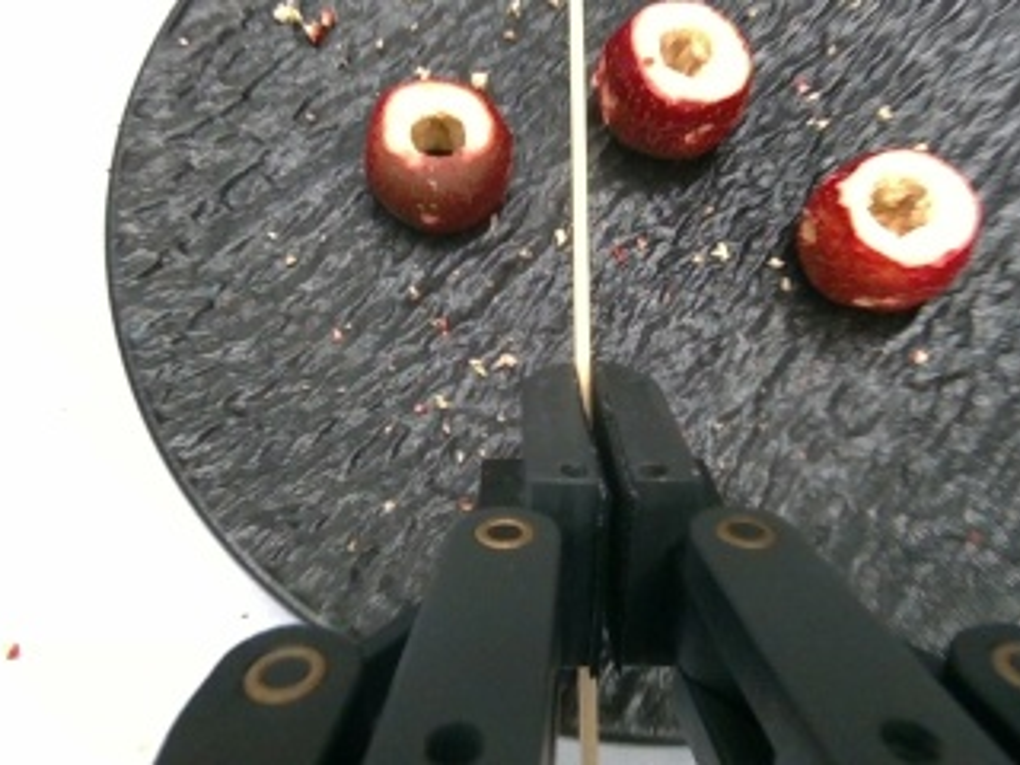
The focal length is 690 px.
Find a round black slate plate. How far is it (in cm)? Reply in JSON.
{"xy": [932, 431], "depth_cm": 13.2}
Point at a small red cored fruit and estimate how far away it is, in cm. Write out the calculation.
Location: (441, 138)
Endpoints: (438, 81), (438, 231)
Span in the image = 231 - 81 = 150 px
Actual span ≈ 2.9 cm
Depth = focal length · actual span / span in the image = 690 · 2.9 / 150 = 13.3 cm
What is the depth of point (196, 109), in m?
0.142
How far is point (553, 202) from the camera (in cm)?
15.0
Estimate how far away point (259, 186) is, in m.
0.142
